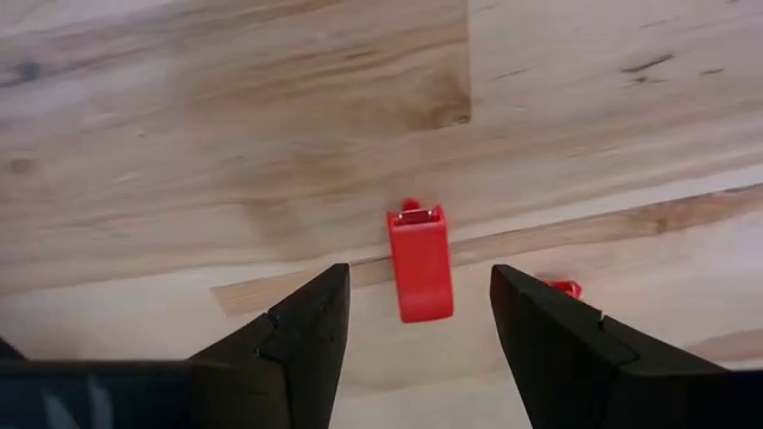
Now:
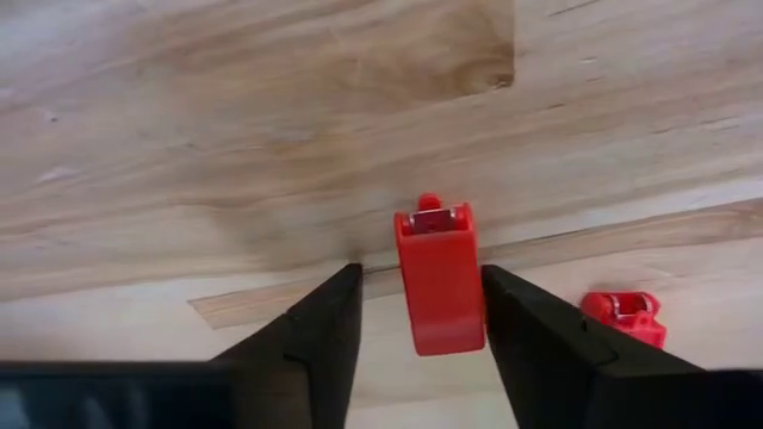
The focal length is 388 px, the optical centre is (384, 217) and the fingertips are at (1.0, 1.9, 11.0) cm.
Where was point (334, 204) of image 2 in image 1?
[342, 205]
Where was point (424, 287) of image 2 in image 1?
[409, 265]
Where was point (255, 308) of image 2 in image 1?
[266, 295]
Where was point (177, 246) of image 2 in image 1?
[212, 238]
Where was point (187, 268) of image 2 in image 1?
[217, 258]
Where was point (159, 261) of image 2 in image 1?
[194, 252]
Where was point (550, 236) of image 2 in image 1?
[499, 234]
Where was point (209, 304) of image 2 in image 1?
[228, 291]
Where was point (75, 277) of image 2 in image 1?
[120, 265]
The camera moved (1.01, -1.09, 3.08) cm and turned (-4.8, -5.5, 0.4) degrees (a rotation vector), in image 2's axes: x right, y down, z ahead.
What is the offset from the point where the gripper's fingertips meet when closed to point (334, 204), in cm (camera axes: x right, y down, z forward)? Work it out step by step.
In image 1: (342, 205)
Lens distortion: small
Corrected for the turn = (342, 205) rotated by (4.8, 5.5, -0.4) degrees = (379, 173)
Parallax in x = 379 - 334 = 45 px
Pixels from centre = 379 - 384 = -5 px
Depth = (focal length * move right - pixels from centre * move ahead) / parallax = (388 * 1.01 - (-5) * 3.08) / 45 = (391.88 - (-15.4)) / 45 = 407.28 / 45 = 9.1 cm
Right of the camera = (x - centre x) * depth / focal length = (334 - 384) * 9.1 / 388 = -1.2 cm
Down from the camera = (y - centre y) * depth / focal length = (204 - 217) * 9.1 / 388 = -0.3 cm
From the fingertips = (right, down, depth) - fingertips = (-1.2, -0.3, 9.1) - (1.0, 1.9, 11.0) = (-2.2, -2.2, -1.9) cm
Is that point where the fingertips would close? no
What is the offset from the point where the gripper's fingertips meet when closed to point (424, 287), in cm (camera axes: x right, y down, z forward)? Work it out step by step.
In image 1: (409, 265)
Lens distortion: small
Corrected for the turn = (409, 265) rotated by (4.8, 5.5, -0.4) degrees = (447, 232)
Parallax in y = 232 - 287 = -55 px
Pixels from centre = 232 - 217 = 15 px
Depth = (focal length * move down - pixels from centre * move ahead) / parallax = (388 * (-1.09) - 15 * 3.08) / (-55) = (-422.92 - 46.2) / (-55) = -469.12 / (-55) = 8.5 cm
Right of the camera = (x - centre x) * depth / focal length = (424 - 384) * 8.5 / 388 = 0.9 cm
Down from the camera = (y - centre y) * depth / focal length = (287 - 217) * 8.5 / 388 = 1.5 cm
From the fingertips = (right, down, depth) - fingertips = (0.9, 1.5, 8.5) - (1.0, 1.9, 11.0) = (-0.1, -0.4, -2.5) cm
Is that point where the fingertips would close? maybe
